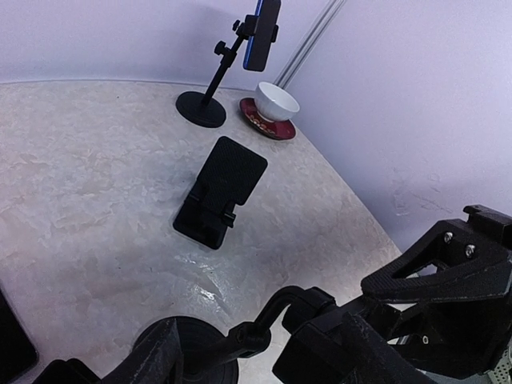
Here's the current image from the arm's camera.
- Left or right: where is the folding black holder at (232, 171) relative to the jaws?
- Left
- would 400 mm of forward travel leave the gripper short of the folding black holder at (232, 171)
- No
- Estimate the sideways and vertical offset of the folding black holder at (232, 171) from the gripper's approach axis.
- 30 mm left and 42 mm down
